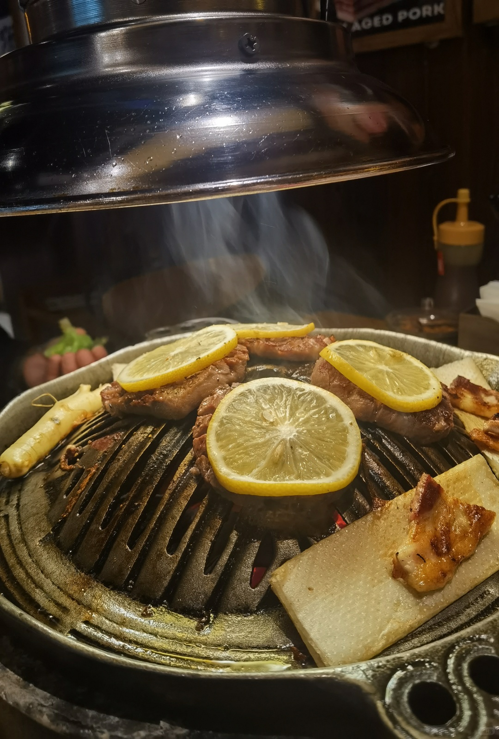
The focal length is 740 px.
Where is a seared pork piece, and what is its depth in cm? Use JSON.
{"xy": [263, 505], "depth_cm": 27.6}
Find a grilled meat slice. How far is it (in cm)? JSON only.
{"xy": [177, 391], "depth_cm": 32.0}
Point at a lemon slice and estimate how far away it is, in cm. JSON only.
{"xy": [283, 439], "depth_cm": 28.4}
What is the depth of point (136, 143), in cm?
21.5
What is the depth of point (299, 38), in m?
0.23
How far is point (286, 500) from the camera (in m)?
0.27
